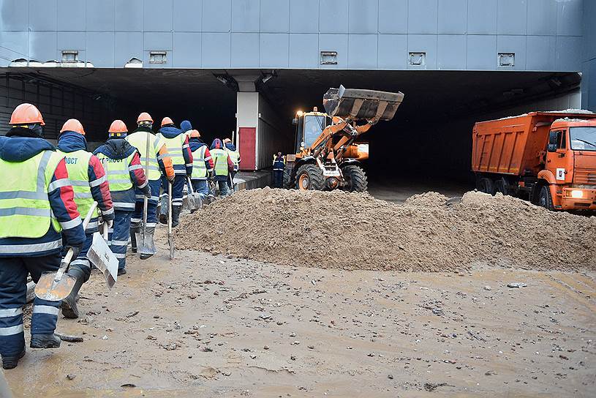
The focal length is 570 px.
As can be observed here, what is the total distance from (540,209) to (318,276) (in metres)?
5.23

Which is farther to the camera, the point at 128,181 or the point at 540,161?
the point at 540,161

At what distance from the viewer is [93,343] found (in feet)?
17.0

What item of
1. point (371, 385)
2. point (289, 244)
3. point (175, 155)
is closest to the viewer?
point (371, 385)

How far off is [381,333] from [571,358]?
5.79ft

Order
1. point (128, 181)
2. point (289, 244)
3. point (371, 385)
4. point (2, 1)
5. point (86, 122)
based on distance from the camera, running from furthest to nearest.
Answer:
point (86, 122)
point (2, 1)
point (289, 244)
point (128, 181)
point (371, 385)

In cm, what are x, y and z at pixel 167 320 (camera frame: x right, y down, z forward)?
(-137, 127, 596)

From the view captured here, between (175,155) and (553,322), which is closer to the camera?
(553,322)

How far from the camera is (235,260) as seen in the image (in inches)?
355

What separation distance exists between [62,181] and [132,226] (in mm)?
4299

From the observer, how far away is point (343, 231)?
928 centimetres

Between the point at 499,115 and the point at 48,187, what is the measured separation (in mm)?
29150

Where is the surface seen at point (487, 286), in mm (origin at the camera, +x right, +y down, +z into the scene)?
(2670, 1232, 8000)

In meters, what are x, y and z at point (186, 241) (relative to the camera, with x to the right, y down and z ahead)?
(-1.95, 0.74, 9.98)

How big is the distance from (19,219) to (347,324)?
337cm

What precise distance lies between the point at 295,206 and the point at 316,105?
28.0 meters

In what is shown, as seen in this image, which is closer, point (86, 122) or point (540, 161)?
point (540, 161)

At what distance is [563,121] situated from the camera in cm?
1440

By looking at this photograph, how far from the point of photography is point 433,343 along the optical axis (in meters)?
5.55

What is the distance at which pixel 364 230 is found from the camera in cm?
934

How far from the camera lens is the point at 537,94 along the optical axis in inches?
1013

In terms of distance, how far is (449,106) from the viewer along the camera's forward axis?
3566 cm

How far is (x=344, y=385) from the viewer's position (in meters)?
4.45
